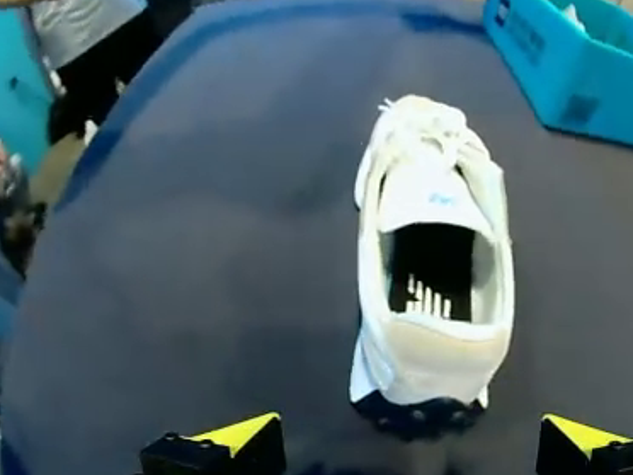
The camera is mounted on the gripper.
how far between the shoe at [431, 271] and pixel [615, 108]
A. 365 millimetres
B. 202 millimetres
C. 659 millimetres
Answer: A
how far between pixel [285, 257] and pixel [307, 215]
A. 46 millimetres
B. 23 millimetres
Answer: A
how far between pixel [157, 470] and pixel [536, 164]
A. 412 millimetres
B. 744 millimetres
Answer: A
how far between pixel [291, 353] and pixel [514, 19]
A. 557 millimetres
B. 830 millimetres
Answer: A
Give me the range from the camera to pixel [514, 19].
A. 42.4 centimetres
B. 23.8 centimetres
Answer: A
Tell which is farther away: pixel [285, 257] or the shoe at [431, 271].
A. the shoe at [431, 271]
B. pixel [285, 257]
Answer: B
